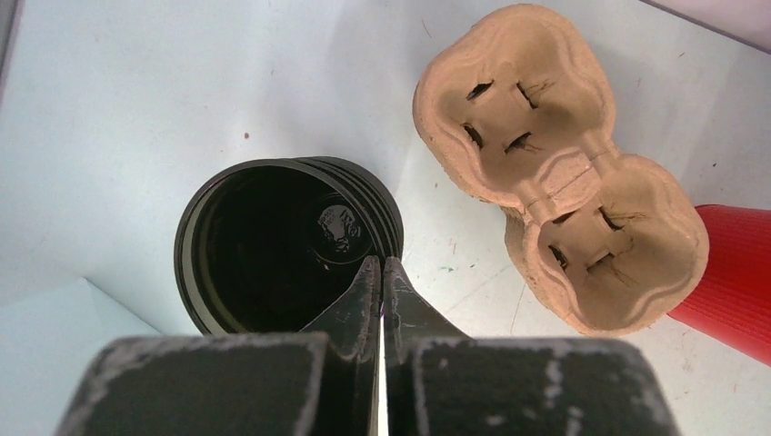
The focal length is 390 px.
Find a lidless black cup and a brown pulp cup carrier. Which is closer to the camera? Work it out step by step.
Lidless black cup: at (287, 218), depth ≈ 21.9 cm
Brown pulp cup carrier: at (515, 104), depth ≈ 27.0 cm
Compare the depths: 21.9 < 27.0
Answer: lidless black cup
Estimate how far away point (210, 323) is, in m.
0.157
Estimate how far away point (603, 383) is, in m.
0.031
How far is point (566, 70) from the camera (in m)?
0.230
